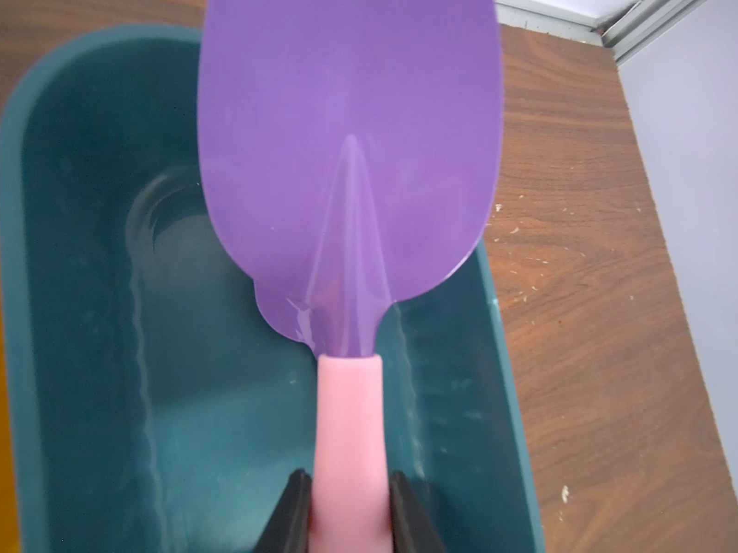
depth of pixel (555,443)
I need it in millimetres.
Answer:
230 mm
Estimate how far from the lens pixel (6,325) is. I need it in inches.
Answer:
2.6 in
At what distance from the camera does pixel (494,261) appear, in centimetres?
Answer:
23.2 cm
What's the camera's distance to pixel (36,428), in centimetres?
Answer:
6.6 cm
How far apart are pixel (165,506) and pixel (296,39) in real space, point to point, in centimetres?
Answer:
16.1 cm
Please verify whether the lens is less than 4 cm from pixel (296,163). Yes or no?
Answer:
no
